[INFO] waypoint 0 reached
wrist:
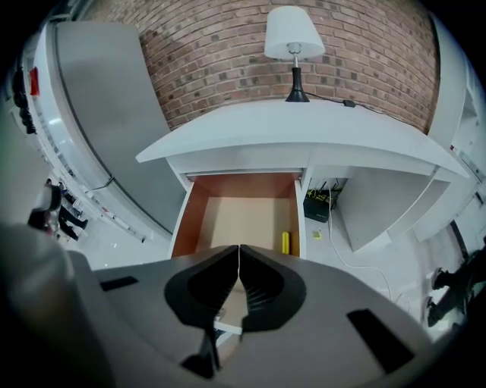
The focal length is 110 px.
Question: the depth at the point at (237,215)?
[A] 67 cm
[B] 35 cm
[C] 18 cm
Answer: [B]

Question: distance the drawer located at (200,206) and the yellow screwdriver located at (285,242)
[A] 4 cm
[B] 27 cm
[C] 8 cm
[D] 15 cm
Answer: [B]

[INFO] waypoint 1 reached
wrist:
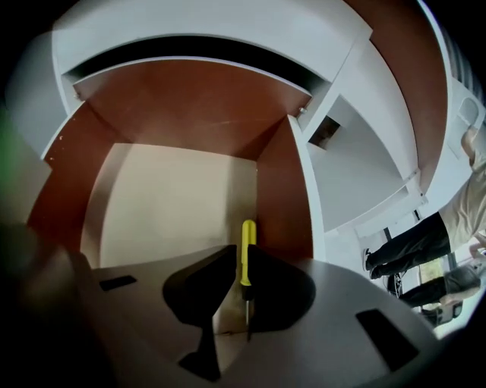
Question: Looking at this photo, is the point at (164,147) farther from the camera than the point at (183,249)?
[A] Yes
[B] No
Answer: [A]

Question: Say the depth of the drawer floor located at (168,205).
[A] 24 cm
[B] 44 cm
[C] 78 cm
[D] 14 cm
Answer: [D]

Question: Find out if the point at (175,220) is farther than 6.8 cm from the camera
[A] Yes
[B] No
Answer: [A]

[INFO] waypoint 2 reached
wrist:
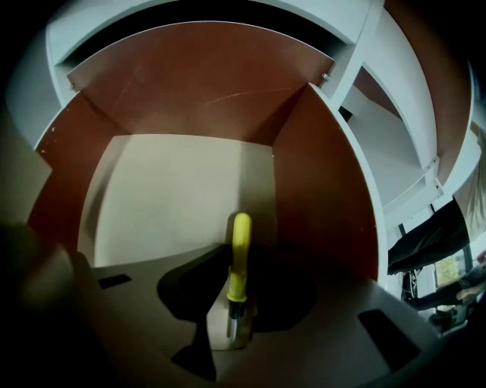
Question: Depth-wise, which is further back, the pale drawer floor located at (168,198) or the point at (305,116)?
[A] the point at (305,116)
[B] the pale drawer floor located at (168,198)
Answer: [B]

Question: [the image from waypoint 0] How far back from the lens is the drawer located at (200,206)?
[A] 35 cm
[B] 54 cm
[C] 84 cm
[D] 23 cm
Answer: [A]

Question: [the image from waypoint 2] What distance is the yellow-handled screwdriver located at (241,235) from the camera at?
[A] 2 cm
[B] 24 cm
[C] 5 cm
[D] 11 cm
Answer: [D]

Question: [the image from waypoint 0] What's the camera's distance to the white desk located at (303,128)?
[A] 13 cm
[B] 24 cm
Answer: [A]

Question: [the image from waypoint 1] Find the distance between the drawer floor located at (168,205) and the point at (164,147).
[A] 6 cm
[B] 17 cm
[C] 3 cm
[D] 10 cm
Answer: [D]

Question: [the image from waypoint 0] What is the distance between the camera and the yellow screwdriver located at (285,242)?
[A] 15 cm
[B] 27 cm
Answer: [B]

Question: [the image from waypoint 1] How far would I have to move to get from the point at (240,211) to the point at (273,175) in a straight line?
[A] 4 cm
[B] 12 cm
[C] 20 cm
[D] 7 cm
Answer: [D]

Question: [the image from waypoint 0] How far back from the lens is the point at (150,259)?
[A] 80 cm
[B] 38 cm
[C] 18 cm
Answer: [A]

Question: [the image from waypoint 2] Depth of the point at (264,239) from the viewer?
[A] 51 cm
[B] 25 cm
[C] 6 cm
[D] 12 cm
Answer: [D]

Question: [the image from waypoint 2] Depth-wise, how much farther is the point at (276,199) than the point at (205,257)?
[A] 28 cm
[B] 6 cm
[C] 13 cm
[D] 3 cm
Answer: [B]

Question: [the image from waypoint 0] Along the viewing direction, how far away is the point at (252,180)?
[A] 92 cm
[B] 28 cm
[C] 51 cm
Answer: [B]

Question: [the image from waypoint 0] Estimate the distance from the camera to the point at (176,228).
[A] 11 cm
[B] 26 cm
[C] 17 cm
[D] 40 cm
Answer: [B]

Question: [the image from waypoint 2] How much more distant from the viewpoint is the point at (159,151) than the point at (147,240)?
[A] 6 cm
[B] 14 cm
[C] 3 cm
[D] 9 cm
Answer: [C]

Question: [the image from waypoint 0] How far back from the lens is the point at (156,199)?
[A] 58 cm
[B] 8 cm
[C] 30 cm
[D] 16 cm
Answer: [A]

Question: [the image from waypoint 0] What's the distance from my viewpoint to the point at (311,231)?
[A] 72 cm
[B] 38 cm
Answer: [A]

